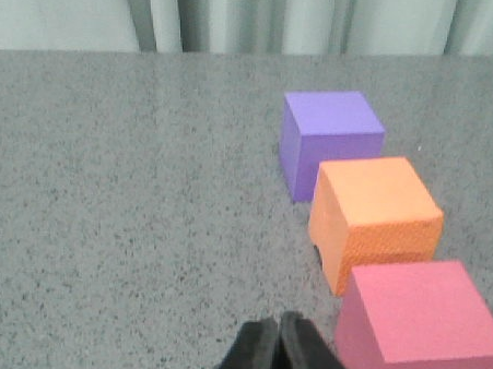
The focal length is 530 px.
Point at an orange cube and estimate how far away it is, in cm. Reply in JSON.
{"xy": [376, 216], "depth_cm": 30.0}
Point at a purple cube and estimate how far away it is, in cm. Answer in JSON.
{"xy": [327, 125], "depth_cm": 37.5}
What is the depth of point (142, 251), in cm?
35.1
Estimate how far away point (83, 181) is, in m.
0.402
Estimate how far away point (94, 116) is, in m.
0.475
